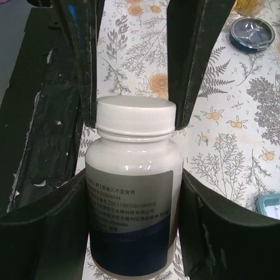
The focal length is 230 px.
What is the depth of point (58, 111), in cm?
34.9
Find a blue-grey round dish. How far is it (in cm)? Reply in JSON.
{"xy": [251, 33], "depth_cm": 39.3}
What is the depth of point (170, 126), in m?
0.105
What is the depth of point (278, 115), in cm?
34.6
